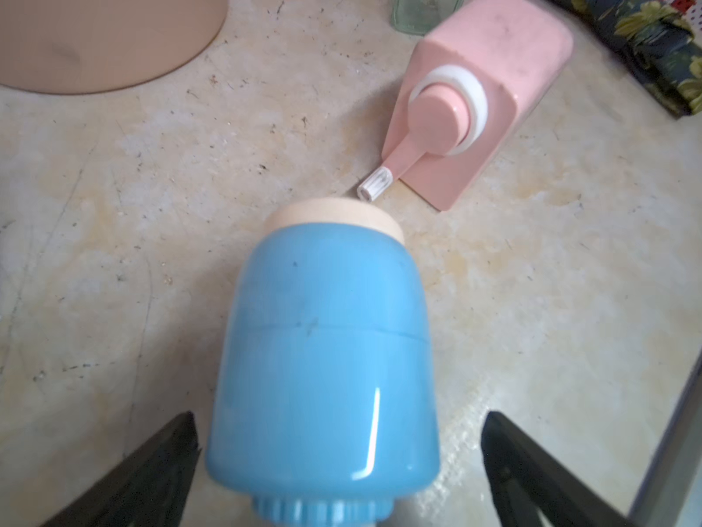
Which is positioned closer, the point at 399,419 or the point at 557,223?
the point at 399,419

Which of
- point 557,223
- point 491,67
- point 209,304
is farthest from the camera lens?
point 557,223

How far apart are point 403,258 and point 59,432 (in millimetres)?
152

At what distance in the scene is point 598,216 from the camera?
0.676 feet

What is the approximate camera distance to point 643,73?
0.891ft

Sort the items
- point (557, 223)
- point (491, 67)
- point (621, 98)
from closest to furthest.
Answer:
point (491, 67) → point (557, 223) → point (621, 98)

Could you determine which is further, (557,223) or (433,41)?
(557,223)

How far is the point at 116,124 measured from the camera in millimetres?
175

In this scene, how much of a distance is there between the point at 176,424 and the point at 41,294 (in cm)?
11.4

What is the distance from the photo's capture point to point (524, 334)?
16.4cm

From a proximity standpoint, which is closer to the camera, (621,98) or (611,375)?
(611,375)

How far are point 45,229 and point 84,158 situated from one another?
0.146ft

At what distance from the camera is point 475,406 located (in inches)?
5.75

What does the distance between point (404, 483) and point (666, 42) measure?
1.220 ft

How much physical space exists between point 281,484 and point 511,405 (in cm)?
13.2

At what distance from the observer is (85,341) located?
12.9 centimetres

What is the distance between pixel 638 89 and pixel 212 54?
0.36m

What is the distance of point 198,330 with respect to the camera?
13.8cm

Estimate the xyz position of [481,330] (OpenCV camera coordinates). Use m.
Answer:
(0.069, 0.033, 0.161)

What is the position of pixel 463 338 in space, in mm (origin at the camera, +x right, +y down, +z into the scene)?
(58, 37, 158)

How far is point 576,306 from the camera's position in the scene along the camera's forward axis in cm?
17.7

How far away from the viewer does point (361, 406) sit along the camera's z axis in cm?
6.4

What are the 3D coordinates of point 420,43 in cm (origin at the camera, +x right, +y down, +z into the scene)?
(3.0, -8.8, 12.8)
